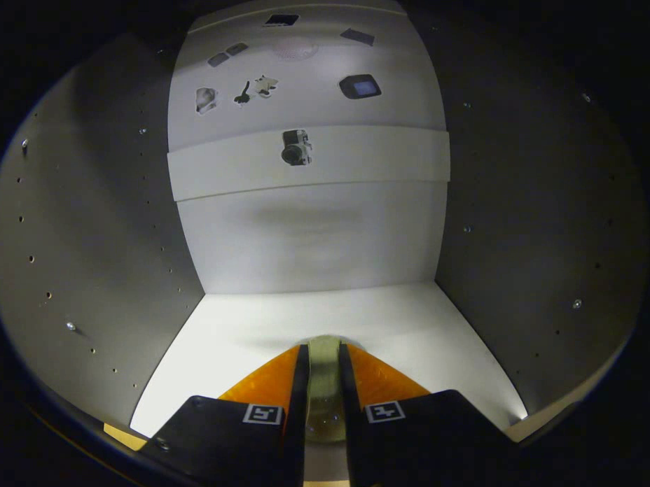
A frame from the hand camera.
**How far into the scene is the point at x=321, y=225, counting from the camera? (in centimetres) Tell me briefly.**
The camera is 26.0 cm from the point at x=321, y=225.

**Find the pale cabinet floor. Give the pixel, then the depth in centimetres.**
x=429, y=324, 21.1 cm

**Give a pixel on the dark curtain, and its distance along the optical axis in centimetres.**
I don't see any dark curtain in this image.

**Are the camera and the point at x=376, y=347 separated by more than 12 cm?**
yes

